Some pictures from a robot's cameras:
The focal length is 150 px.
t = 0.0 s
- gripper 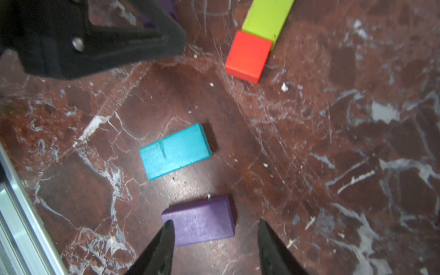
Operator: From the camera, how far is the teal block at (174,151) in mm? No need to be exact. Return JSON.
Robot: {"answer_mm": 136}
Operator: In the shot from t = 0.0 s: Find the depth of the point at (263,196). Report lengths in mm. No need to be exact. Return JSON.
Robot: {"answer_mm": 138}
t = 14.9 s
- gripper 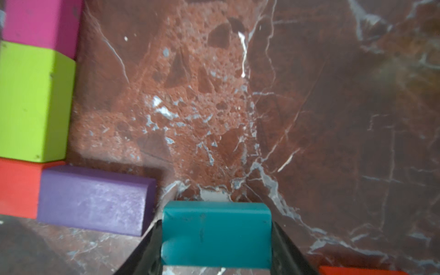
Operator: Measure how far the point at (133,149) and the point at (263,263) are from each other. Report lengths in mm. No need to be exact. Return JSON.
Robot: {"answer_mm": 99}
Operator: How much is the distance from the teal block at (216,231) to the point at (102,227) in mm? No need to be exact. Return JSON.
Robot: {"answer_mm": 65}
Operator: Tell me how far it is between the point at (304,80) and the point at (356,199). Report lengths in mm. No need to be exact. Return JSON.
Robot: {"answer_mm": 82}
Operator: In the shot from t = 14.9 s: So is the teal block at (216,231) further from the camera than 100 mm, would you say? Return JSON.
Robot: {"answer": false}
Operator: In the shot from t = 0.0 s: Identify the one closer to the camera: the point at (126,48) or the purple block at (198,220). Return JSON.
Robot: {"answer": "point at (126,48)"}
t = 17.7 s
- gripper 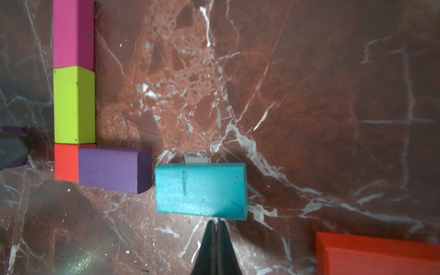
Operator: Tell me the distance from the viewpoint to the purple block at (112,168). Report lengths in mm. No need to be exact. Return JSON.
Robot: {"answer_mm": 116}
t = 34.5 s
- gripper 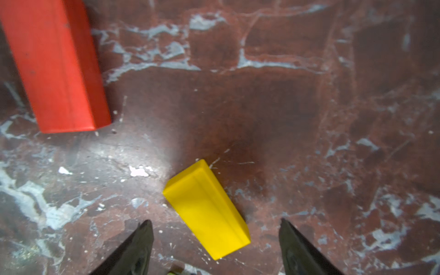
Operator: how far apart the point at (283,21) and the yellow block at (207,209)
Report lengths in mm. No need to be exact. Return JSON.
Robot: {"answer_mm": 106}
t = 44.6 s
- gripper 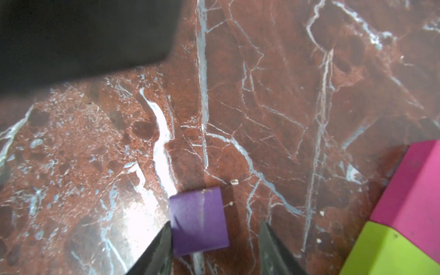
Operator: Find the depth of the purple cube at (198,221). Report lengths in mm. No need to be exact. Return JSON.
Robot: {"answer_mm": 85}
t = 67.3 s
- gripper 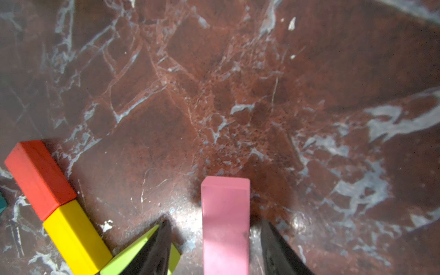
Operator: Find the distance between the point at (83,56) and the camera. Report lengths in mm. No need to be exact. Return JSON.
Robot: {"answer_mm": 119}
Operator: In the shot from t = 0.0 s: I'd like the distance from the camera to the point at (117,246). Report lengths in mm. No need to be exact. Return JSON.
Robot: {"answer_mm": 161}
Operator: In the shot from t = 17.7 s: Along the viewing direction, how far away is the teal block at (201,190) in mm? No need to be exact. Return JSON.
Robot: {"answer_mm": 95}
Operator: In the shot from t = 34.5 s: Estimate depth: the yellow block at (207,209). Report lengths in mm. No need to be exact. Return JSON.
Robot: {"answer_mm": 95}
